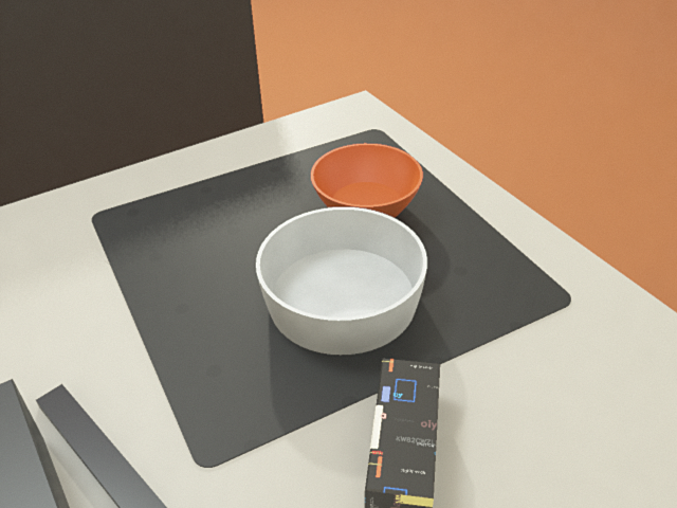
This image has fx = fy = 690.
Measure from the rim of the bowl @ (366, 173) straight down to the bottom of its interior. Approximately 2.6 cm
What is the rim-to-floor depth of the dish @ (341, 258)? Approximately 3.2 cm
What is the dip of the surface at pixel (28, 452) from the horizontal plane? Approximately 0 deg
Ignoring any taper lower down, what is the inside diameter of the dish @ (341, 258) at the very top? Approximately 10.1 cm
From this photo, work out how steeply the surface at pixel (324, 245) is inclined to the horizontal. Approximately 79 deg
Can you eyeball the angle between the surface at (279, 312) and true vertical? Approximately 7 deg
